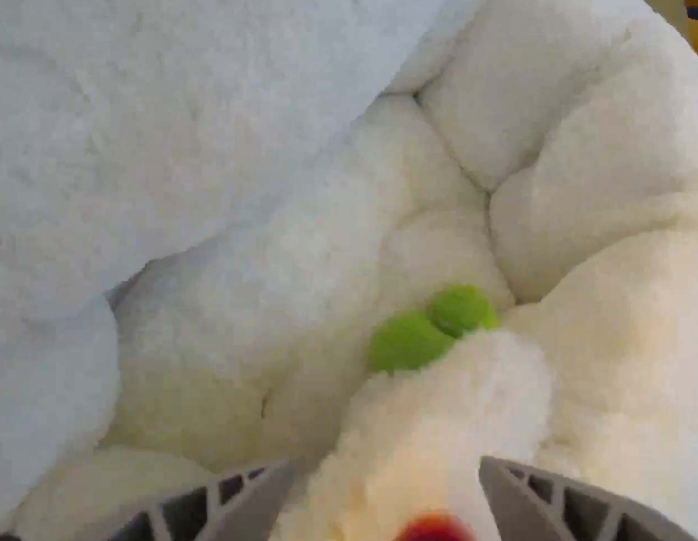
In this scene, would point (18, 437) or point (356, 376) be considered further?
point (356, 376)

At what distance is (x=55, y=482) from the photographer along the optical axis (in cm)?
18.1

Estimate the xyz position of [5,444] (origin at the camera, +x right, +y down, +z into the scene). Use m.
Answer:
(-0.104, 0.051, 0.153)

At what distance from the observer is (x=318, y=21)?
16.9 cm

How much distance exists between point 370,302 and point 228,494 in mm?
214

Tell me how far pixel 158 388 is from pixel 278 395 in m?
0.06

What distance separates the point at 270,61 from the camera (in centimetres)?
15.9

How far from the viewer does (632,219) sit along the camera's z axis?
10.53 inches

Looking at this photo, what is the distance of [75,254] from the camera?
0.14 meters

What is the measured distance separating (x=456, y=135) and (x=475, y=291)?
145 millimetres

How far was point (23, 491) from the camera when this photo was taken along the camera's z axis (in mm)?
165

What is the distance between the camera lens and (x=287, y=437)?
0.951 ft

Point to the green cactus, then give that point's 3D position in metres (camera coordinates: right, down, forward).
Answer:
[434, 336], at (0.043, 0.032, 0.266)

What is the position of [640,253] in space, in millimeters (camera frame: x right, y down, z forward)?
(139, -9, 246)

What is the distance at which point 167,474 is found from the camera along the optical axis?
8.71 inches

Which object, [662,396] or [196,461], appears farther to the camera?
[196,461]

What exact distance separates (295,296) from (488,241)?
136 mm

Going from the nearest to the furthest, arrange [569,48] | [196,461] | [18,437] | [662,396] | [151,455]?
[18,437] < [662,396] < [151,455] < [196,461] < [569,48]
